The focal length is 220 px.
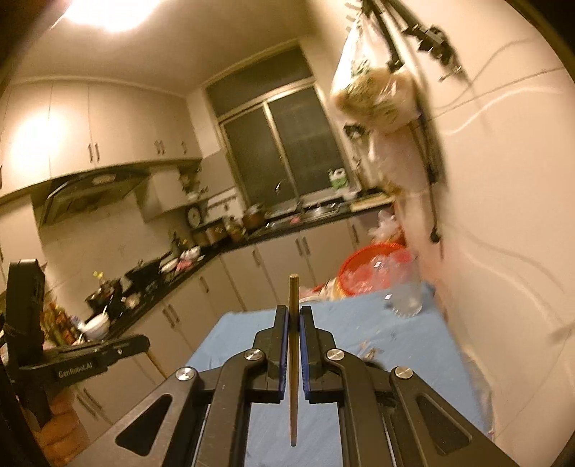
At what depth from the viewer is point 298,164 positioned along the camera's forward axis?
78.85 inches

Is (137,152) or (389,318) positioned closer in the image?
(389,318)

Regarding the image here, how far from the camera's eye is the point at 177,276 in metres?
1.36

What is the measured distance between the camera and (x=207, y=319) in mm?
1471

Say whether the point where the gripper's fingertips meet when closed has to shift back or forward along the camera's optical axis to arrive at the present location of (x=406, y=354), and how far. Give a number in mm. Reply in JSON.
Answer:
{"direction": "forward", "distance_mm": 238}

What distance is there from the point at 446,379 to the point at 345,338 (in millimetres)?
263

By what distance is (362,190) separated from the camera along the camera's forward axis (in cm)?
179.3

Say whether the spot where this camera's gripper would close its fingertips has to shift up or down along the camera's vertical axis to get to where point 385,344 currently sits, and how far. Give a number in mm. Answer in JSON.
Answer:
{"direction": "down", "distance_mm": 159}

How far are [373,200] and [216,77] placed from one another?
2071 mm

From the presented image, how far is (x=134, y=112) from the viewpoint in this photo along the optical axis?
1174 mm

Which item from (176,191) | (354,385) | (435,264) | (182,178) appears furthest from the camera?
(182,178)

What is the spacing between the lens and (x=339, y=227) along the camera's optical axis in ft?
4.88

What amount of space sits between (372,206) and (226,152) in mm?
1551

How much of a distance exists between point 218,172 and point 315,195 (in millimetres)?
1016

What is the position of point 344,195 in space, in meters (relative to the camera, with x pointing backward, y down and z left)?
(-1.751, -0.480, -0.447)

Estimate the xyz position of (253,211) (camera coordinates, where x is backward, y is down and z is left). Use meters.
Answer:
(-1.977, -0.381, 0.340)

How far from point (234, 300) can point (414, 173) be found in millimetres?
1686

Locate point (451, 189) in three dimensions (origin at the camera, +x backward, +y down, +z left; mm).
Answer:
(-428, -162, -404)

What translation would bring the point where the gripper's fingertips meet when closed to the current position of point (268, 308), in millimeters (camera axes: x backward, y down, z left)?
(-1775, 443, 197)

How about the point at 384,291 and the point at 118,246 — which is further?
the point at 118,246

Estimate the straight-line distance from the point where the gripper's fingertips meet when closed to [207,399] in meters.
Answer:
0.07

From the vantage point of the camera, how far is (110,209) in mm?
1302

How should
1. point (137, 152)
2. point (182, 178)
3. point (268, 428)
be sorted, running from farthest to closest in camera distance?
point (182, 178), point (137, 152), point (268, 428)

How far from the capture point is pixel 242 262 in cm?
177.6

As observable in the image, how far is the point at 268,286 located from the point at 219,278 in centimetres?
40.6

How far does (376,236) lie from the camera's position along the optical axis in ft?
4.19

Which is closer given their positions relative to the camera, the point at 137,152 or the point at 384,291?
the point at 384,291
